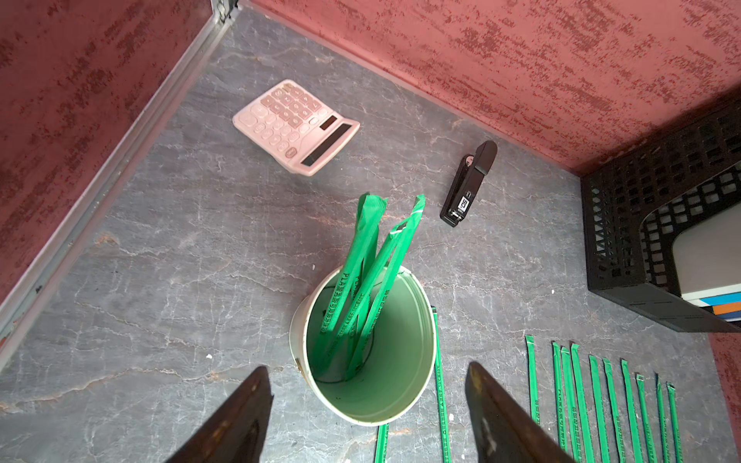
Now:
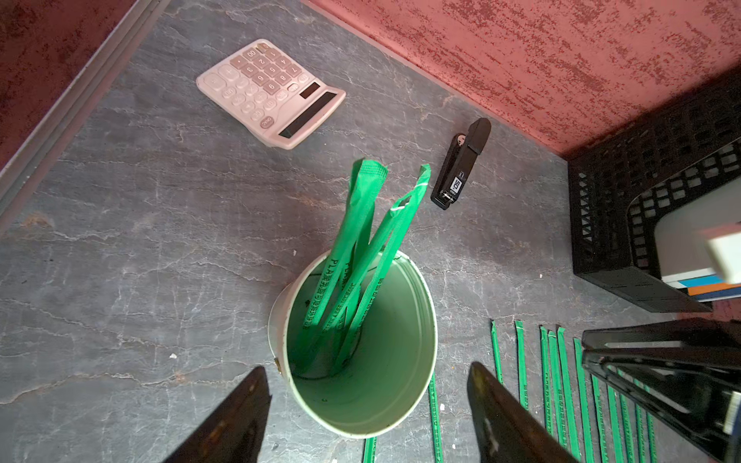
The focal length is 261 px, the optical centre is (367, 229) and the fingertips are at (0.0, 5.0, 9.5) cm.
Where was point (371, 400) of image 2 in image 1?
[379, 399]
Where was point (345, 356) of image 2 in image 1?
[358, 362]
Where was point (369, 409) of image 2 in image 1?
[377, 406]
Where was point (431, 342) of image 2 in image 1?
[431, 347]
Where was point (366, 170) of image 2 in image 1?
[369, 203]
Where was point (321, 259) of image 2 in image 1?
[335, 273]
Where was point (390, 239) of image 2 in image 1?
[393, 256]
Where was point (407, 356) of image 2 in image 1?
[411, 361]
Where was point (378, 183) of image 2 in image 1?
[379, 213]
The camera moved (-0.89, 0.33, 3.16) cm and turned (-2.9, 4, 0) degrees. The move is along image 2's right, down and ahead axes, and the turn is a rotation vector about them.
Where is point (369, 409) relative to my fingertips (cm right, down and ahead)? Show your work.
Same point in image 1: (377, 406)
Lens distortion: small
Corrected for the turn = (377, 406) rotated by (2.9, -4, 0) degrees = (359, 387)
Parallax in y = 387 − 409 = -22 px
Pixels from centre = 387 − 229 = 158 px
Depth = (focal length × move down − pixels from centre × move ahead) / parallax = (261 × 0.33 − 158 × 3.16) / (-22) = (86.13 − 499.28) / (-22) = -413.15 / (-22) = 18.8 cm
Right of the camera ≈ 0.1 cm
Down from the camera ≈ 12.2 cm
Offset = (right, down, depth) − fingertips = (0.1, 12.2, 18.8) − (0.0, 5.0, 9.5) = (0.1, 7.2, 9.3) cm
Between the fingers? no
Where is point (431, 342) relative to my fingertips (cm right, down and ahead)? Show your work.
Same point in image 1: (431, 347)
Lens distortion: small
Corrected for the turn = (431, 347) rotated by (2.9, -4, 0) degrees = (411, 330)
Parallax in x = 411 − 431 = -20 px
Pixels from centre = 411 − 367 = 44 px
Depth = (focal length × move right − pixels from centre × move ahead) / parallax = (261 × (-0.89) − 44 × 3.16) / (-20) = (-232.29 − 139.04) / (-20) = -371.33 / (-20) = 18.6 cm
Right of the camera ≈ 4.6 cm
Down from the camera ≈ 7.5 cm
Offset = (right, down, depth) − fingertips = (4.6, 7.5, 18.6) − (0.0, 5.0, 9.5) = (4.6, 2.5, 9.1) cm
Between the fingers? no
